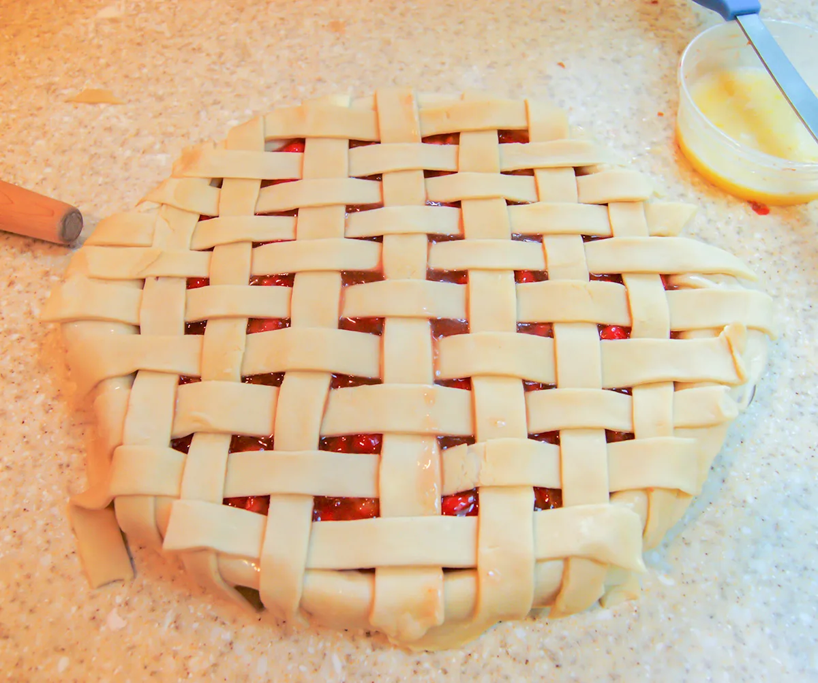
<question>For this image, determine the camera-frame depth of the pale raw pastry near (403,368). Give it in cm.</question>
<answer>approximately 42.2 cm</answer>
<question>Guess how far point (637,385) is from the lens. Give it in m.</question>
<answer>approximately 0.428 m</answer>
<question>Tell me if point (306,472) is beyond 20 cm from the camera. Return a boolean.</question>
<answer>true</answer>
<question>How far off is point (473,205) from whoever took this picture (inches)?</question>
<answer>approximately 18.4 in</answer>
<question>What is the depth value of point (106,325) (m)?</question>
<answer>approximately 0.444 m</answer>
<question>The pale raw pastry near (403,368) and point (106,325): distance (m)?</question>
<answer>approximately 0.128 m</answer>
